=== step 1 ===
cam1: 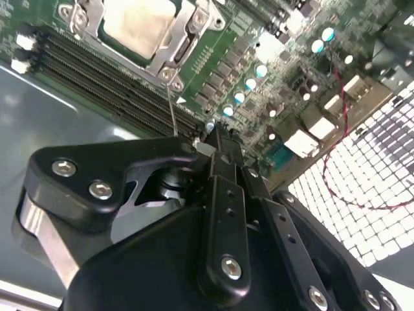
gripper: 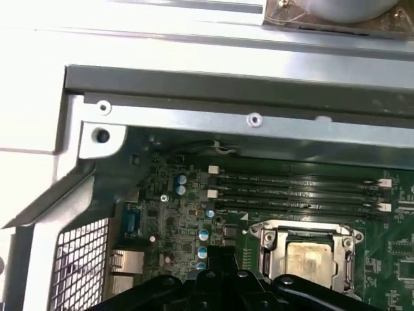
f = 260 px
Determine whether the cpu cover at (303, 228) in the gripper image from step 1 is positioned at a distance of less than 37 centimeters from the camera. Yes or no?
Yes.
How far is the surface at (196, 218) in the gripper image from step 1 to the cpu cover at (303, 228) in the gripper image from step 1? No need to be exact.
9 centimeters.
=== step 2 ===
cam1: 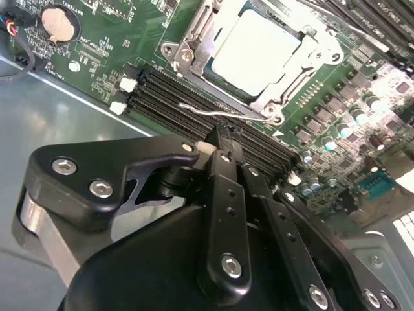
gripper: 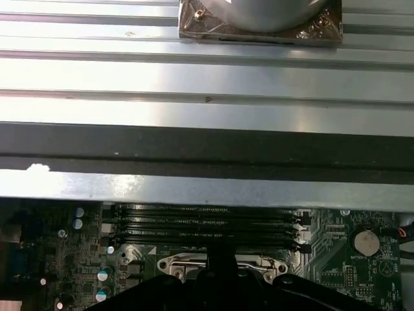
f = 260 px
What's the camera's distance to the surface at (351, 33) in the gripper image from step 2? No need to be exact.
26 centimeters.
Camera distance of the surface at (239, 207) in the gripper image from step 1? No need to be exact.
23 centimeters.
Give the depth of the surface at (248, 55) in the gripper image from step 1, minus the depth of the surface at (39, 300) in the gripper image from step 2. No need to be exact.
8 centimeters.
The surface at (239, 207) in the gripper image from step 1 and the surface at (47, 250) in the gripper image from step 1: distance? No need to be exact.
16 centimeters.
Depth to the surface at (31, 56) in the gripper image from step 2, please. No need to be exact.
25 centimeters.
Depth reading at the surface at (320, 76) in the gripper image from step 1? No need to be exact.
27 centimeters.
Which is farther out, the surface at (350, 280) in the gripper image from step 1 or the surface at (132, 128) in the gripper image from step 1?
The surface at (350, 280) in the gripper image from step 1.
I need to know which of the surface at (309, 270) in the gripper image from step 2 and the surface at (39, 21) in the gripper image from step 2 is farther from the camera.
The surface at (39, 21) in the gripper image from step 2.
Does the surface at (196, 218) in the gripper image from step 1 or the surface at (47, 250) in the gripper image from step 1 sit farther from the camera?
The surface at (196, 218) in the gripper image from step 1.
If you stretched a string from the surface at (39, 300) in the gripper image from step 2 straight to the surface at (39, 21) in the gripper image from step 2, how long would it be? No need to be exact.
25 centimeters.
